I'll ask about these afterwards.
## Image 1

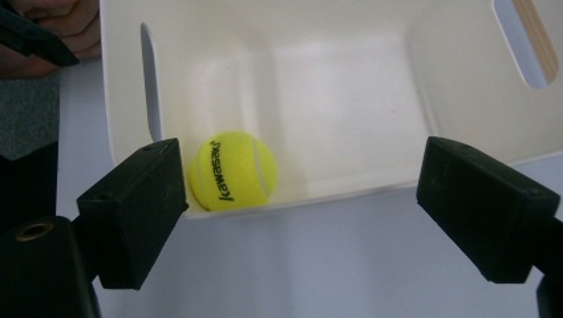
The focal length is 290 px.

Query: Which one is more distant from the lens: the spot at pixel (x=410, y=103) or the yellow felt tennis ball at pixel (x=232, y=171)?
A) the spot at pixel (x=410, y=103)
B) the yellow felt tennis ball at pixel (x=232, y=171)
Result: A
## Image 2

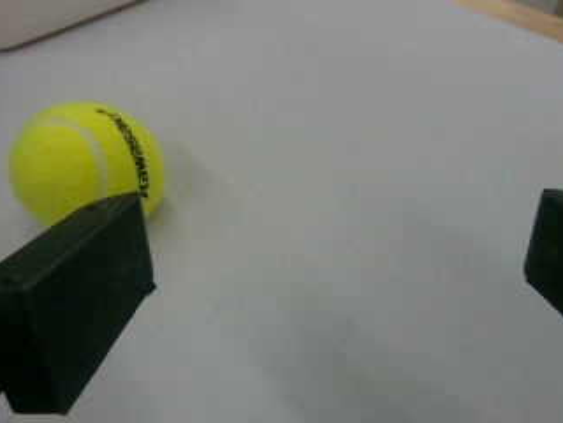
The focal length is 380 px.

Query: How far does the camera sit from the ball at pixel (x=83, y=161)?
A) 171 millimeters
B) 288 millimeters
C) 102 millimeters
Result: A
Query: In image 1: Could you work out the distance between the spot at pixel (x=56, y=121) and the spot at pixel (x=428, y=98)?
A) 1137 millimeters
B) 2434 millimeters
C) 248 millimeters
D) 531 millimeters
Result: A
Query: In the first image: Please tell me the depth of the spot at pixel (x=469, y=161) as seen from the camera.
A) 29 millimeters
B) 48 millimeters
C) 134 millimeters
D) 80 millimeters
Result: D
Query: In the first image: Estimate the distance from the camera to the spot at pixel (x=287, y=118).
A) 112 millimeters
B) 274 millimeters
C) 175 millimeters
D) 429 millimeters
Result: B
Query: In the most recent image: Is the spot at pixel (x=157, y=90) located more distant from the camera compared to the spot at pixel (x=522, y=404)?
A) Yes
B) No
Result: A
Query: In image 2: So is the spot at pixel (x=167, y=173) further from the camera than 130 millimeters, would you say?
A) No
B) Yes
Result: B
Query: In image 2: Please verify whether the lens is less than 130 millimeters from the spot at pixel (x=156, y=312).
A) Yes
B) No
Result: B
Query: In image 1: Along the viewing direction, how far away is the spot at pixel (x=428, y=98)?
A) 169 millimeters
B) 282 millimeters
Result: B
